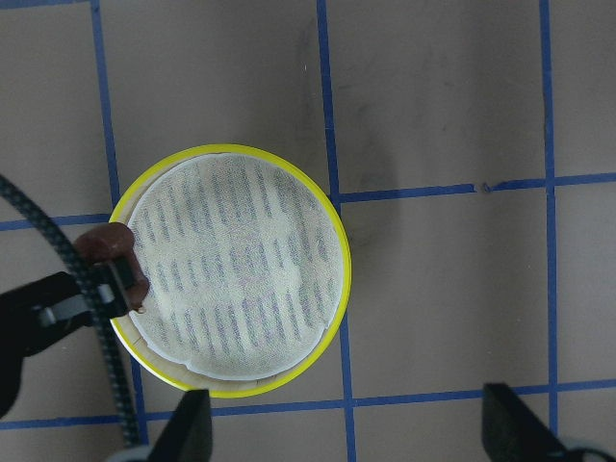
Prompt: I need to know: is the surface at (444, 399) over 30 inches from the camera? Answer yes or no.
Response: no

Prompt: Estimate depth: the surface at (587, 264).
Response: approx. 19.8 inches

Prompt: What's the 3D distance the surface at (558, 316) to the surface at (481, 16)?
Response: approx. 13.6 inches

